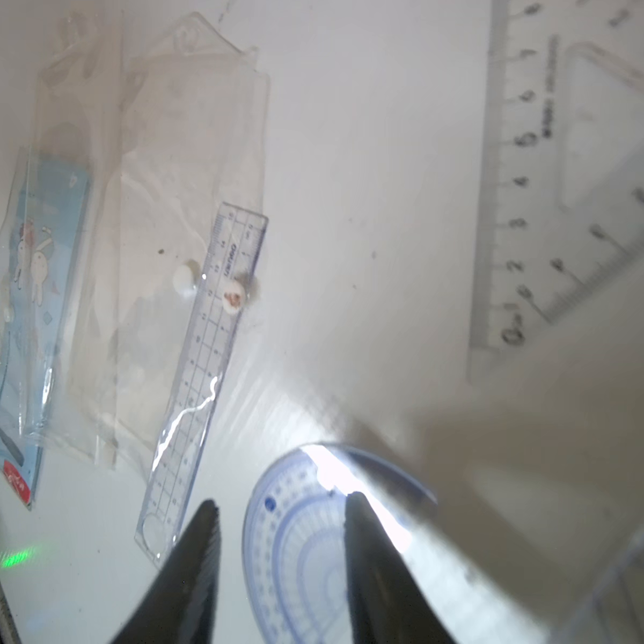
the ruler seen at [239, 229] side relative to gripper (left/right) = Left.
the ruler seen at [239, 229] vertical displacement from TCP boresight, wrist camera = 5 cm up.
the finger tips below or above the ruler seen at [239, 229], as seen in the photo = Below.
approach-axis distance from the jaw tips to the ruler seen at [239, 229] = 8 cm.
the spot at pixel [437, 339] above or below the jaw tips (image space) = Above.
